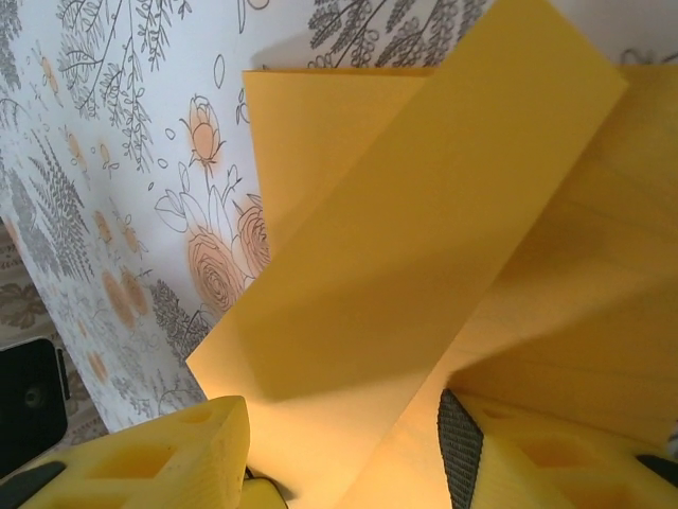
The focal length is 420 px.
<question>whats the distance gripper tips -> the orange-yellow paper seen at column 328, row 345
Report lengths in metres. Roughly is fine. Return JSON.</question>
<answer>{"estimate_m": 0.02}</answer>
